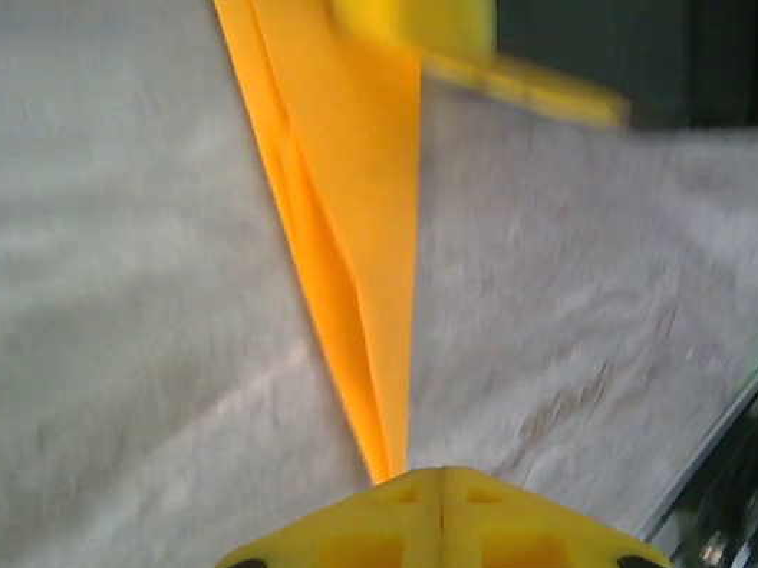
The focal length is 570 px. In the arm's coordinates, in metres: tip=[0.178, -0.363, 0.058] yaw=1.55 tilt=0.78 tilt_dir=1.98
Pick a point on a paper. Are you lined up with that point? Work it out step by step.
Paper: at (330, 99)
Going straight down, the gripper lands at: (304, 423)
Offset right in the image ≈ 0.006 m
Offset up in the image ≈ 0.070 m
Image right, in the arm's axes = (cos(yaw), sin(yaw)) = (cos(1.55), sin(1.55)) = (0.021, 1.000)
Image up, in the arm's axes = (-sin(yaw), cos(yaw)) = (-1.000, 0.021)
Move = offset right * image right + offset up * image up = 0.006 * (0.021, 1.000) + 0.070 * (-1.000, 0.021) = (-0.070, 0.007) m
Goal = tip + move = (0.178, -0.363) + (-0.070, 0.007) = (0.108, -0.356) m
Distance to move = sqrt((-0.070)^2 + 0.007^2) = 0.070 m
Lined up (within 0.02 m)? 0.070 >= 0.02, so no
